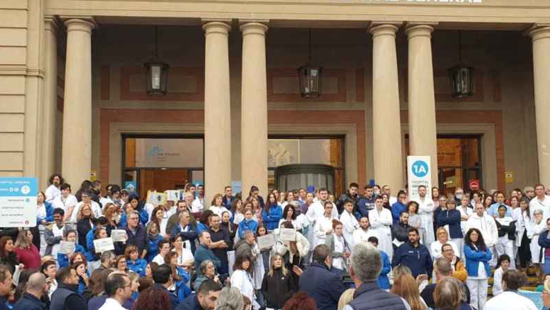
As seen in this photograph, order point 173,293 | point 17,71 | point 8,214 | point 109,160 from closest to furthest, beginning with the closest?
point 173,293
point 8,214
point 17,71
point 109,160

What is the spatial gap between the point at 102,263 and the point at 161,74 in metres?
13.0

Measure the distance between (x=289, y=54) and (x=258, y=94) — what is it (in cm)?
539

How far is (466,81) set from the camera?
23946mm

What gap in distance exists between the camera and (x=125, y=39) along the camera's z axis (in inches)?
963

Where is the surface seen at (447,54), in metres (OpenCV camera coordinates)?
(6.06, -3.52, 25.45)

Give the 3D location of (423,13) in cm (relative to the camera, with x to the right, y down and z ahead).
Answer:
(424, -404, 2072)

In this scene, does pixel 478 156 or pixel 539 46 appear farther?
pixel 478 156

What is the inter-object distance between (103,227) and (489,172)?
648 inches

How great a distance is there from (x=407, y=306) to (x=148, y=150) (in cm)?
1998

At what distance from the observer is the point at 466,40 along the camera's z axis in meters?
25.4

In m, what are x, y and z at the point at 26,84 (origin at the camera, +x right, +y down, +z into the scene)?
(-6.62, -1.87, 19.28)

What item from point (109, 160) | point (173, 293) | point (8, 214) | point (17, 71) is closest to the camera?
point (173, 293)

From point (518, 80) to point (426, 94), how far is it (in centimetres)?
672

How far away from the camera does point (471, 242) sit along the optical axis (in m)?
14.0

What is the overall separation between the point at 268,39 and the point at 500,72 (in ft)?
27.4

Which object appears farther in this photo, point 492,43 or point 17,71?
point 492,43

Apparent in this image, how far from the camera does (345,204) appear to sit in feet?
52.7

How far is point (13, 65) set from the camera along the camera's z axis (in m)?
19.2

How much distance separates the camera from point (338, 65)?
2516 cm

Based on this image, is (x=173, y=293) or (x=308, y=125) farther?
(x=308, y=125)

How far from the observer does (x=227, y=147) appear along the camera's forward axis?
19.8 m

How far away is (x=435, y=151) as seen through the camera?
20.4 metres
